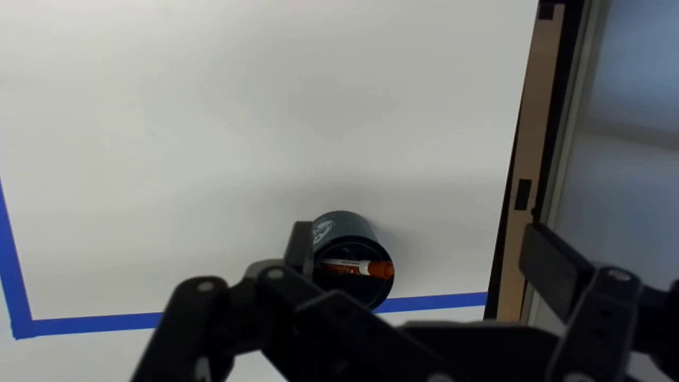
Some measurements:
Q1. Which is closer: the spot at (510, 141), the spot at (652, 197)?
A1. spot at (510, 141)

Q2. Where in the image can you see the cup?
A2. (347, 226)

